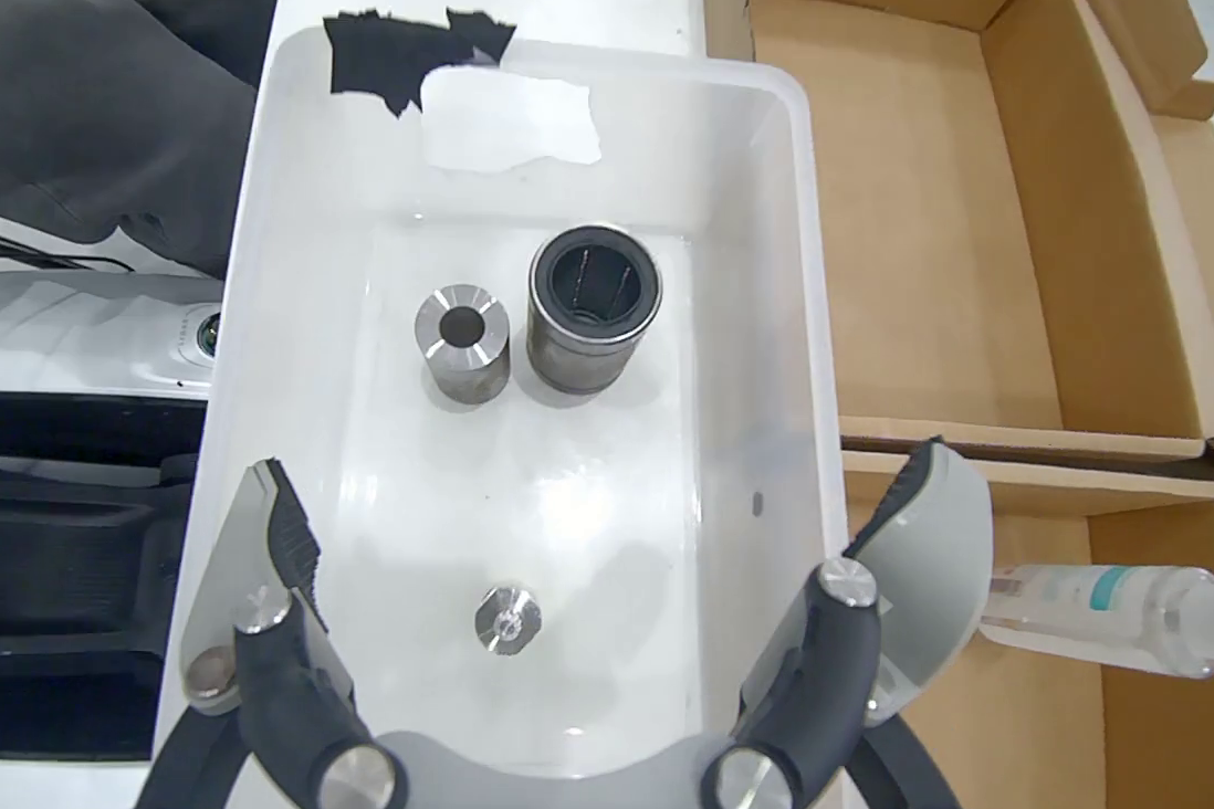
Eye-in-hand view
[INFO] the small metal stud width: 1.0in.
[INFO] depth to the shorter metal cylinder: 8.9in.
